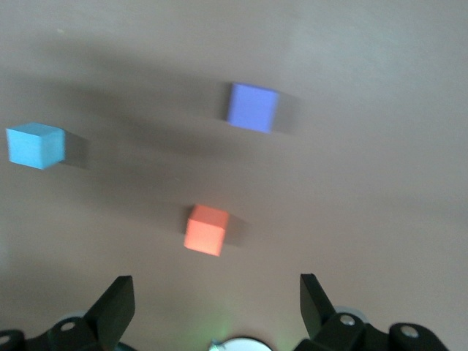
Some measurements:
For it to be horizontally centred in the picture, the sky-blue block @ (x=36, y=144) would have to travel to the right.
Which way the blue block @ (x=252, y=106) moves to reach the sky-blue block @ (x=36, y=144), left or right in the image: left.
